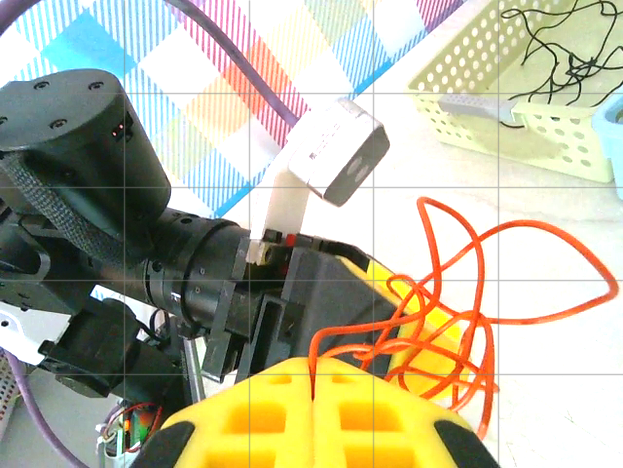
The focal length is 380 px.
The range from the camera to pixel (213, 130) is 65.1 centimeters.
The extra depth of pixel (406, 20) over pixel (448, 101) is 33.5 centimeters.
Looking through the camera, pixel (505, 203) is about 34.8 centimeters away.
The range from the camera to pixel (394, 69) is 63.7 centimeters.
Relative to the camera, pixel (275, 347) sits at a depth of 14.3 centimeters.
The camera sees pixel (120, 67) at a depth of 55.8 centimeters.
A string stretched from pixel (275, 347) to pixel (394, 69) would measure 60.8 centimeters.
